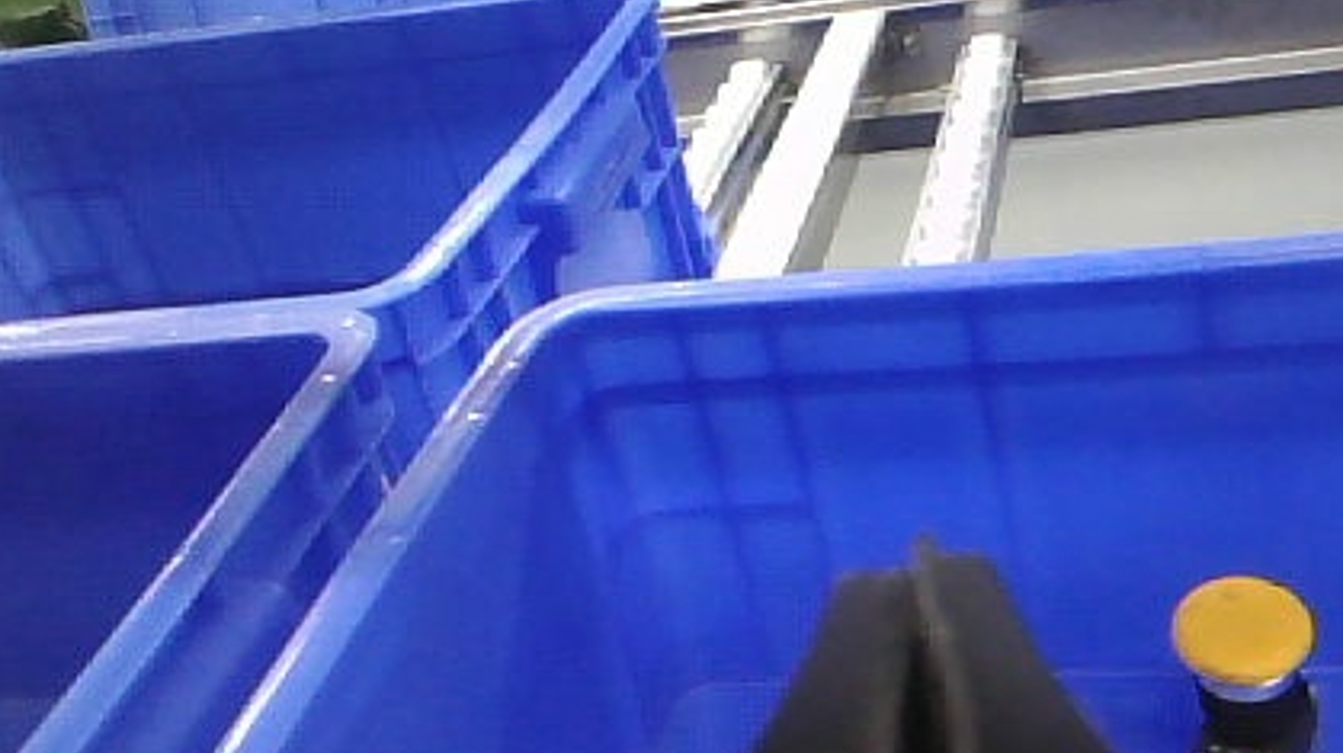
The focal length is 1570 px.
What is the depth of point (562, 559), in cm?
49.1
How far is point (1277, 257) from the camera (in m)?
0.453
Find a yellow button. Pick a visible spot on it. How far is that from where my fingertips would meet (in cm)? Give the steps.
Where the fingertips would meet: at (924, 684), depth ≈ 11.7 cm
Yellow button: at (1238, 626), depth ≈ 44.3 cm
Ahead = object depth - fingertip depth = 44.3 - 11.7 = 32.6 cm
Right of the fingertips ≈ 9.6 cm
Down from the fingertips ≈ 7.3 cm
Distance = sqrt(ahead^2 + right^2 + down^2) = sqrt(32.6^2 + 9.6^2 + 7.3^2) = 34.8 cm
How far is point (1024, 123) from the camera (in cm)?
114.2
